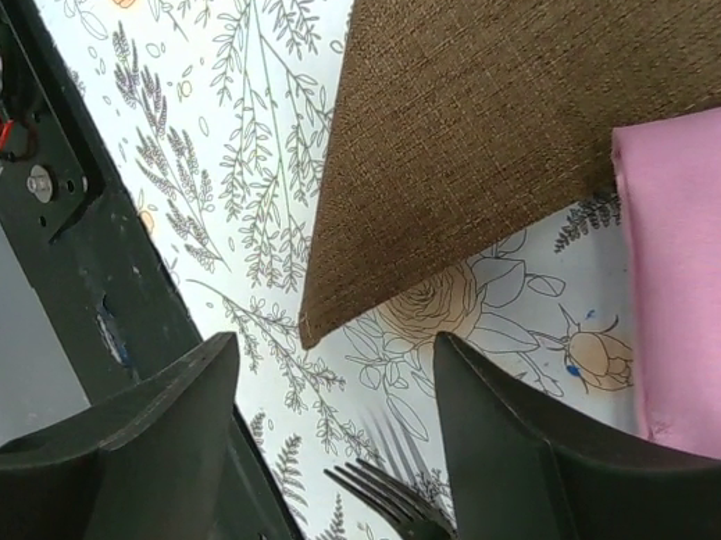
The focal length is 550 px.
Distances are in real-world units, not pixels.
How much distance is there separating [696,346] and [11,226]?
349mm

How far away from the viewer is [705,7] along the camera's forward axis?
11.8cm

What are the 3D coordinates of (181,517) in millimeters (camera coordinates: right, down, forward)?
(-32, 44, 95)

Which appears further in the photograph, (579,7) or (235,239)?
(235,239)

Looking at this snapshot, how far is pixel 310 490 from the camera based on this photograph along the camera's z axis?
0.758ft

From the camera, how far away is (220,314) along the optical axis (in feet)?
0.769

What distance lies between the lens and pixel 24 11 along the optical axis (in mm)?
259

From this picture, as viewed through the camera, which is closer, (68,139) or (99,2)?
(99,2)

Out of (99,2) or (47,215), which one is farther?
(47,215)

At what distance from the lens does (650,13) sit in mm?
123

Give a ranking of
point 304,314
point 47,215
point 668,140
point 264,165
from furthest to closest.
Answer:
point 47,215 → point 264,165 → point 304,314 → point 668,140

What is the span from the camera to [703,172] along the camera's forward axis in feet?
0.372

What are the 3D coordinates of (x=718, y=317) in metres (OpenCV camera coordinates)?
(0.077, 0.010, 0.119)

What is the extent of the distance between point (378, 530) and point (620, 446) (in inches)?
6.45

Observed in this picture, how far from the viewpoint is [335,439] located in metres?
0.215

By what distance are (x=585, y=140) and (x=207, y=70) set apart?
13.9 cm

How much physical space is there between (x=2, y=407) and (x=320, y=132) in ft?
1.238

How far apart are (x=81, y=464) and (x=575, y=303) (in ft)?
0.425

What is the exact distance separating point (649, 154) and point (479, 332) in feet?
0.237

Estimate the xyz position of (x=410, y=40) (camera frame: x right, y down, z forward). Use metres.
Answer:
(0.013, -0.062, 0.147)

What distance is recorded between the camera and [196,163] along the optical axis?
21.9 centimetres

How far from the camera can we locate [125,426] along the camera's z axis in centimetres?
8.1

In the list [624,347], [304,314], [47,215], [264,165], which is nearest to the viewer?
[624,347]
